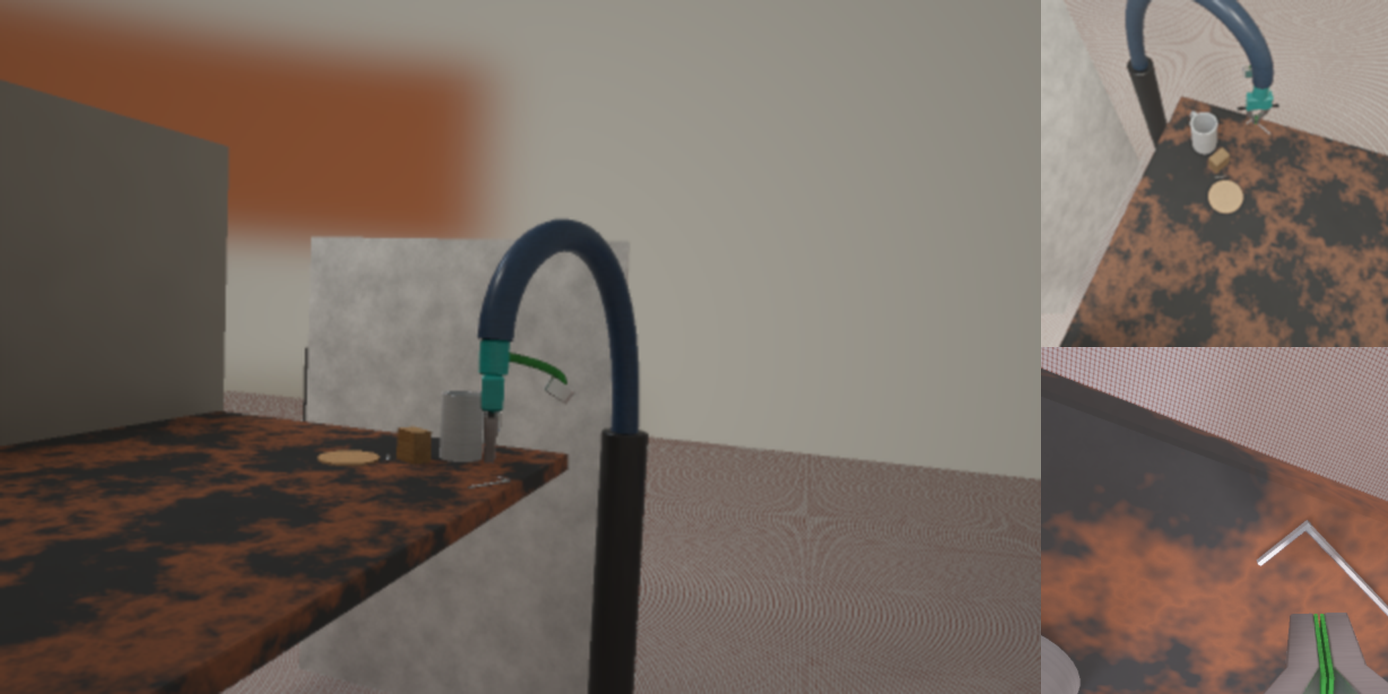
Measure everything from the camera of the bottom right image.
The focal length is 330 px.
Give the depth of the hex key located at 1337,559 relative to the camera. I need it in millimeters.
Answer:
It's roughly 132 mm from the lens.
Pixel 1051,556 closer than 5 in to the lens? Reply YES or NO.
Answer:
NO
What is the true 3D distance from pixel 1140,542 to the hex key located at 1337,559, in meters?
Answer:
I'd say 0.082 m.
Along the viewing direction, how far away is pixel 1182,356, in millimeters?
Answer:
About 778 mm from the camera.
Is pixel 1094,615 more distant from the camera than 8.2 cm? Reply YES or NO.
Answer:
YES
